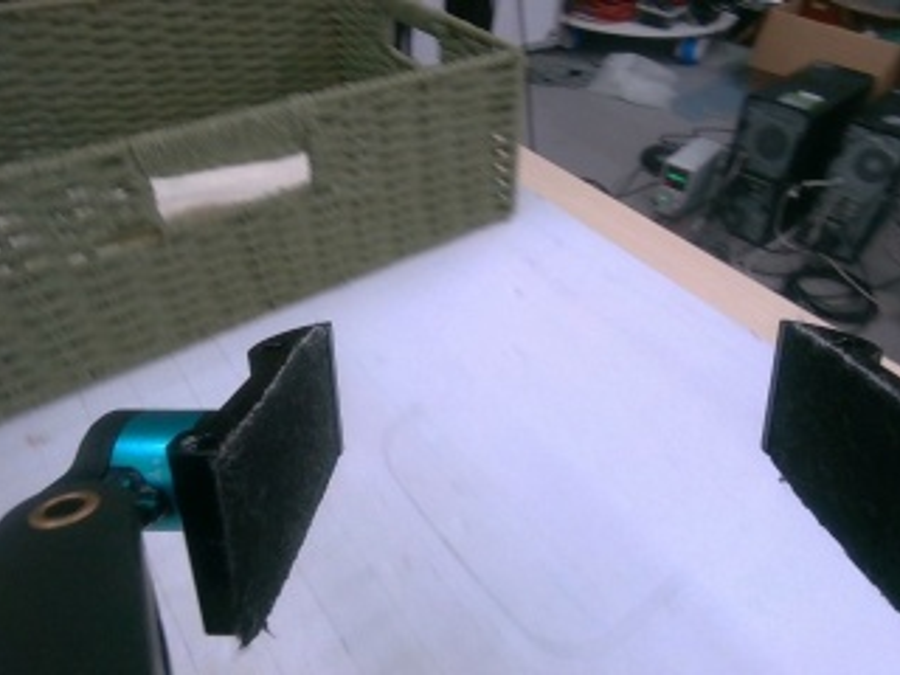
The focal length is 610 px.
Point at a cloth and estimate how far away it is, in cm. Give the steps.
Pixel: (232, 184)
Edges: (156, 200), (311, 172)
Span in the image = sqrt((311 - 156)^2 + (200 - 172)^2) = 158 px
Real span: about 7.9 cm
Distance = focal length * real span / span in the image = 610 * 7.9 / 158 = 30.5 cm
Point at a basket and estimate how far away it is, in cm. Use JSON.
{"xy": [105, 268], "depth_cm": 29.6}
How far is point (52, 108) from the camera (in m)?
0.454
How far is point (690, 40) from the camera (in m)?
2.608
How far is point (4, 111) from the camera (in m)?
0.437
